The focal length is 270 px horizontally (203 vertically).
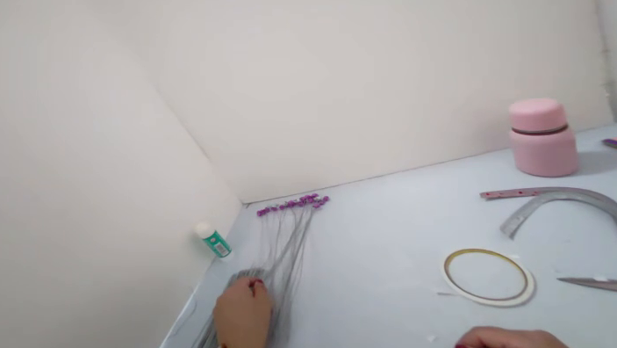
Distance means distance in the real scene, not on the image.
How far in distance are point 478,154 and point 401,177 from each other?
0.186 metres

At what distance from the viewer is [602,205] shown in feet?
1.428

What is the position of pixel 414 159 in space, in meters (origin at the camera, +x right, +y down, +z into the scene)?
(0.234, -0.047, 0.639)

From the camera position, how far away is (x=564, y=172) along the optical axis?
503mm

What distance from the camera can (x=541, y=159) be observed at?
0.496 meters

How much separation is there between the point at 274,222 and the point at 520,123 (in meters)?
0.513

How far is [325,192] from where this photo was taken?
649 millimetres

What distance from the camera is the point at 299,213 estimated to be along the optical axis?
2.048ft

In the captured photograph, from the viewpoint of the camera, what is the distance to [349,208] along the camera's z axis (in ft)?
1.929

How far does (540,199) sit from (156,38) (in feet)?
2.396

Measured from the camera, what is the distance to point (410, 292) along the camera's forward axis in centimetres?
40.8

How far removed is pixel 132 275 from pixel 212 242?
17.8 cm

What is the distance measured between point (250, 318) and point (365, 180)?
0.394m

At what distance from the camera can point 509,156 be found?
591 mm

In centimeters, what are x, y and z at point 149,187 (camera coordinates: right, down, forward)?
(-30.4, 3.4, 52.0)

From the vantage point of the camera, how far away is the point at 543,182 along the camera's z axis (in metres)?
0.504

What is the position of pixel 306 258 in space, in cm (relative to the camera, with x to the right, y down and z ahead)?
(-0.7, 17.9, 51.4)
